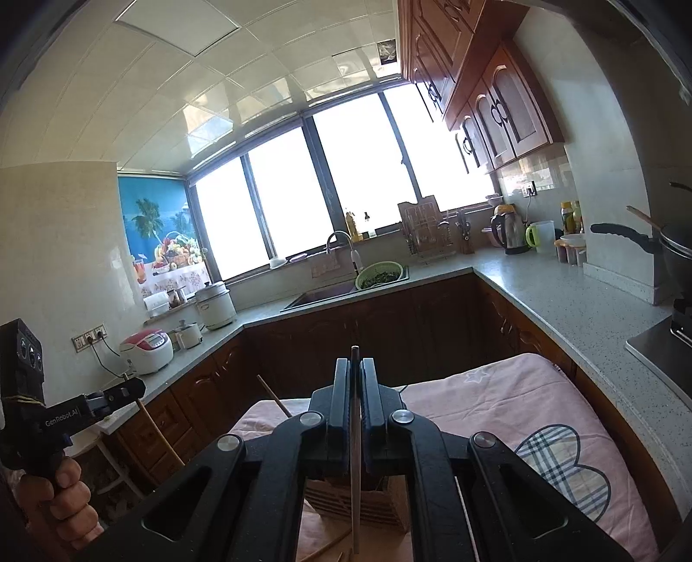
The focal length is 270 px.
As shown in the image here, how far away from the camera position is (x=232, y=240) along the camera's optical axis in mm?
2065

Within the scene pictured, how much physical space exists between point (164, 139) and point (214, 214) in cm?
87.6

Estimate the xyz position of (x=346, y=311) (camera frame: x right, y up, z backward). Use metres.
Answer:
(-0.025, -0.080, -1.365)

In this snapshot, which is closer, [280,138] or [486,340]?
[486,340]

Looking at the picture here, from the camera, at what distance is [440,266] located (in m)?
1.358

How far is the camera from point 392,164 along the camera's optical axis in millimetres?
1696

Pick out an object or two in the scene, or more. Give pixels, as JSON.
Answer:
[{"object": "dark slender chopstick", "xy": [355, 467]}]

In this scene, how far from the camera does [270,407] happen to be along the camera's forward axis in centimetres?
60.5

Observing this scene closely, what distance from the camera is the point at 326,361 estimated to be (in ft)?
4.793

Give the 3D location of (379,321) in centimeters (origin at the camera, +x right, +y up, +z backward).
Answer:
(14.1, -12.7, -134.3)

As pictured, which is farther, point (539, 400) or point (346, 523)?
point (539, 400)

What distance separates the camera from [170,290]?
157.5 cm

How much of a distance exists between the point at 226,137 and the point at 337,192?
1026 millimetres

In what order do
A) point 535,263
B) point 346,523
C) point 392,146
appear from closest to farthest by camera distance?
point 346,523, point 535,263, point 392,146

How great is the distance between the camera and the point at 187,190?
197.0 cm

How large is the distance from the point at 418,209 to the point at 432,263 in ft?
1.209

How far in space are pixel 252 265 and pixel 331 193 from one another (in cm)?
87.8

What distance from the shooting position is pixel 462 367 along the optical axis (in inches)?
51.55
